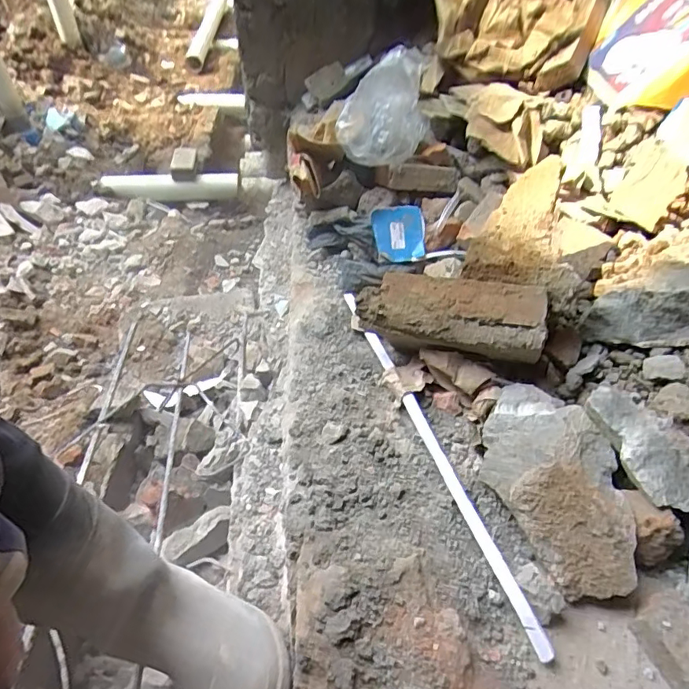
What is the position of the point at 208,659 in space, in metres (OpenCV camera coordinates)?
(-0.155, 0.358, 0.575)

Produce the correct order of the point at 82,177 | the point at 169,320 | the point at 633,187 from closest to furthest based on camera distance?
1. the point at 633,187
2. the point at 169,320
3. the point at 82,177

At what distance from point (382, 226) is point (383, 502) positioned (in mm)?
455

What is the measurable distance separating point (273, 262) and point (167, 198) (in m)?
1.448

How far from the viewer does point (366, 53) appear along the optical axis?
45.92 inches

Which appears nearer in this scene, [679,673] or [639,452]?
[679,673]

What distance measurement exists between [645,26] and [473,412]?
70.2cm

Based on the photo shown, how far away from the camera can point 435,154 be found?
835 mm

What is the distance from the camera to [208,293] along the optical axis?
1.764 metres

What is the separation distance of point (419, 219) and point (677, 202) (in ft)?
1.130

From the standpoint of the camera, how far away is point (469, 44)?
858 mm

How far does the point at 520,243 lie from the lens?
1.902ft

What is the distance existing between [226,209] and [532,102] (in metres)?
1.802

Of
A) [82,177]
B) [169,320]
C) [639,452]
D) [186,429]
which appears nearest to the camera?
[639,452]

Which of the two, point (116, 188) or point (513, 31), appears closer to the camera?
point (513, 31)

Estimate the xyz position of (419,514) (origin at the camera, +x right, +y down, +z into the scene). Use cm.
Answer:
(7.3, 16.5, 49.0)

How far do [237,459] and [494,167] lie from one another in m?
0.657

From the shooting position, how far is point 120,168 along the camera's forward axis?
97.69 inches

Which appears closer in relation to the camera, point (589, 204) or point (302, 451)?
point (302, 451)

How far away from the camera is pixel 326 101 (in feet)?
3.842

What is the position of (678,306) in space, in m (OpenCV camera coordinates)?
(0.367, -0.042, 0.555)

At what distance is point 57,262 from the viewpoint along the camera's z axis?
1.848 meters

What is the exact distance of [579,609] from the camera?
465 millimetres
